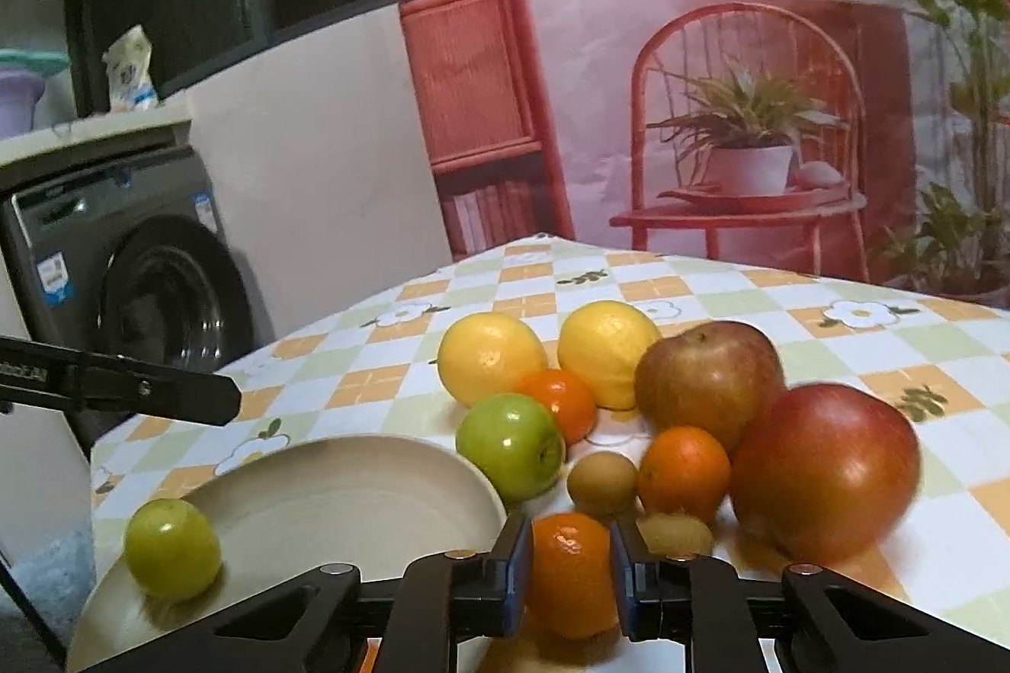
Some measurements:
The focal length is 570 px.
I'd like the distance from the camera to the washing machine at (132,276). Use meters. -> 0.851 meters
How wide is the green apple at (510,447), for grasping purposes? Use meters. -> 0.047 meters
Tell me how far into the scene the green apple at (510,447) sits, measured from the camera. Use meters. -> 0.226 meters
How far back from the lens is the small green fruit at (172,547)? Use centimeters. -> 18.6 centimeters
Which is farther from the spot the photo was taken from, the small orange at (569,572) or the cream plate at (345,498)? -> The cream plate
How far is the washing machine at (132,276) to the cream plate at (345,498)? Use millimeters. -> 1008 millimeters
